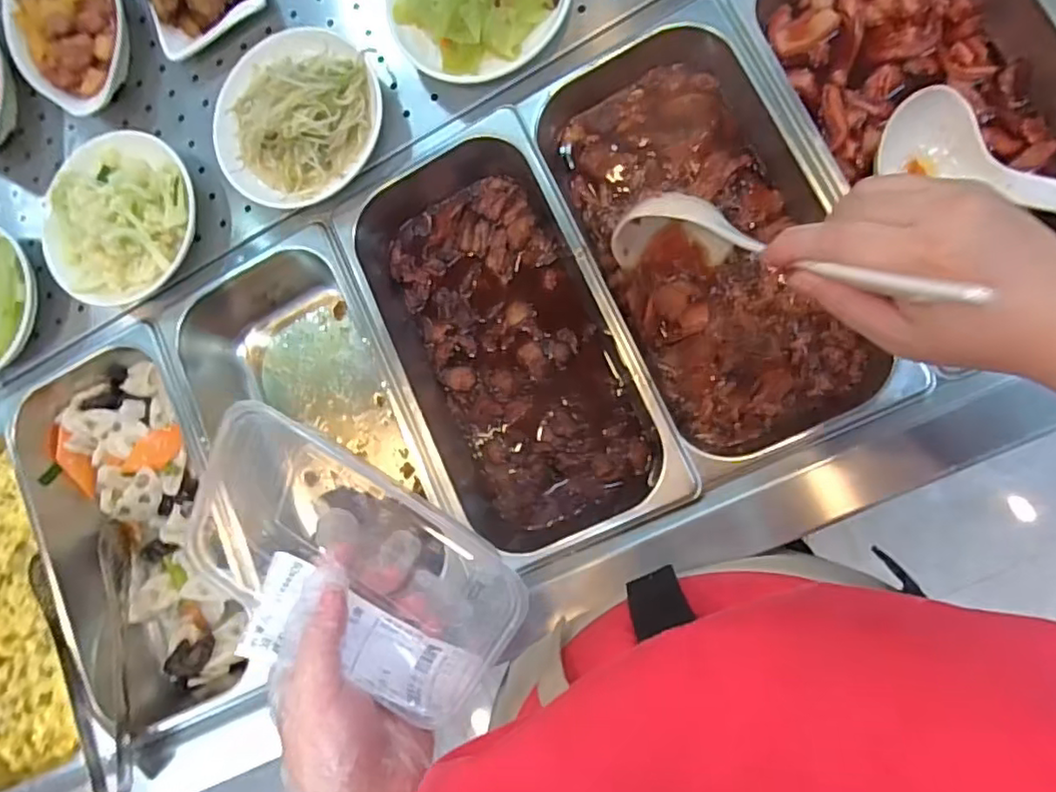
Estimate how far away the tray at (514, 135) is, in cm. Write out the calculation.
Edges: (434, 134), (626, 527)
Physical size ≈ 34.7 cm
Size in the image = √((626 − 434)² + (527 − 134)²) = 437 px
Focal length ≈ 640 px
Depth = focal length × physical size / size in the image = 640 × 34.7 / 437 = 50.8 cm
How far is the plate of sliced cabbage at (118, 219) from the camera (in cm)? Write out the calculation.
Edges: (120, 130), (120, 308)
Physical size ≈ 15.0 cm
Size in the image = 308 − 130 = 178 px
Depth = focal length × physical size / size in the image = 640 × 15.0 / 178 = 53.9 cm
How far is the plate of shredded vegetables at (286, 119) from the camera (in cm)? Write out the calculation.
Edges: (297, 27), (297, 209)
Physical size ≈ 14.7 cm
Size in the image = 209 − 27 = 182 px
Depth = focal length × physical size / size in the image = 640 × 14.7 / 182 = 51.7 cm
